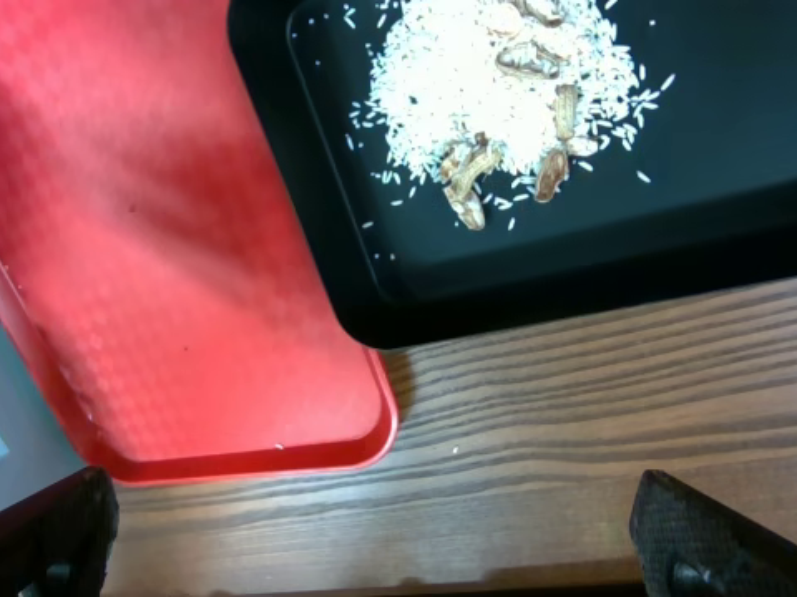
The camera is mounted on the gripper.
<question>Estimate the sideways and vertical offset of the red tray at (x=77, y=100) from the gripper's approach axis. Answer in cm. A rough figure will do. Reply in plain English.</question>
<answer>In gripper coordinates, pointing the fingers straight at the red tray at (x=77, y=100) calls for a shift of 18 cm left and 5 cm up.</answer>
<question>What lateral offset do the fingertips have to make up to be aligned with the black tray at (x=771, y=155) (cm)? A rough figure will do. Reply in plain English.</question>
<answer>Centering the tool tip on the black tray at (x=771, y=155) calls for a sideways translation of 17 cm right.</answer>
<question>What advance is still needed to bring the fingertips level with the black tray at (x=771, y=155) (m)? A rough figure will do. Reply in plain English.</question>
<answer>Projected onto the approach axis, the distance from the fingertips to the black tray at (x=771, y=155) comes to 0.16 m.</answer>
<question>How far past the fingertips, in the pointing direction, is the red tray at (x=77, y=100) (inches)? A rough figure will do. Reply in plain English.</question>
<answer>Counting only the direction the gripper points, the red tray at (x=77, y=100) is ahead of the jaw tips by 11 in.</answer>
